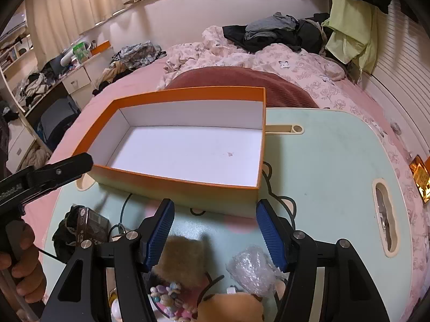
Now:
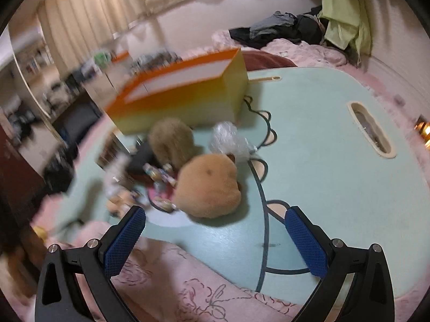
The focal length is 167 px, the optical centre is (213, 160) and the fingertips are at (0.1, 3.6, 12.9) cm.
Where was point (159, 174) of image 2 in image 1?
[169, 298]
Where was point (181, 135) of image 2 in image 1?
[194, 260]
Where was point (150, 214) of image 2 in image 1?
out of view
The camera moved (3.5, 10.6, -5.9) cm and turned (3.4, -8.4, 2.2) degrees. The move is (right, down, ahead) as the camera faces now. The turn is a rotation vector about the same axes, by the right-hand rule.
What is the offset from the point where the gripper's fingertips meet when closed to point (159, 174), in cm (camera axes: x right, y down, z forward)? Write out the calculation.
Match in image 1: (169, 298)
Lens distortion: too large to triangulate
Depth by eye: about 15.4 cm
Right of the camera: about -5.2 cm
Down from the camera: about 1.4 cm
Offset = (right, down, depth) - fingertips = (-5.2, 1.4, 15.4) - (0.1, 3.6, 12.9) = (-5.3, -2.2, 2.5) cm
Is that point where the fingertips would close? no
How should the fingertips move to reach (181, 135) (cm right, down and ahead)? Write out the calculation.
Match in image 1: (194, 260)
Lens distortion: too large to triangulate
Depth by eye: about 15.9 cm
Right of the camera: about -3.2 cm
Down from the camera: about -2.4 cm
Offset = (right, down, depth) - fingertips = (-3.2, -2.4, 15.9) - (0.1, 3.6, 12.9) = (-3.3, -6.0, 3.0) cm
Is that point where the fingertips would close? no
